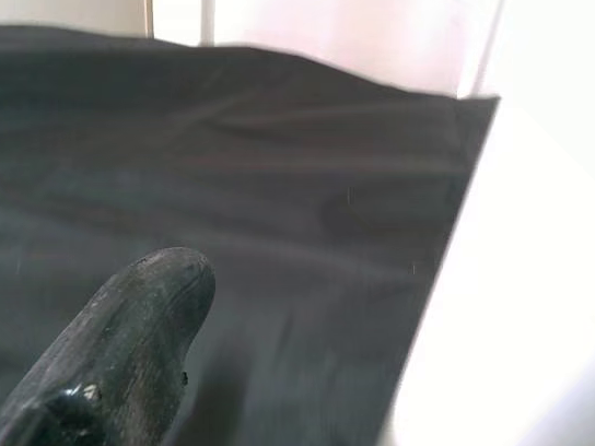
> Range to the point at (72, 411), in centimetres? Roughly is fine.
6 centimetres
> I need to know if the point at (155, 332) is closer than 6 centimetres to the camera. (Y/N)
N
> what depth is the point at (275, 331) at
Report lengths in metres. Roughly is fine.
0.15 metres
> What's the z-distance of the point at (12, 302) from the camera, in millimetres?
143 millimetres
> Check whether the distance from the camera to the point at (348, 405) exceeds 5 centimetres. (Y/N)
Y
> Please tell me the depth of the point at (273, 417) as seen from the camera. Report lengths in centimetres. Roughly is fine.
12 centimetres
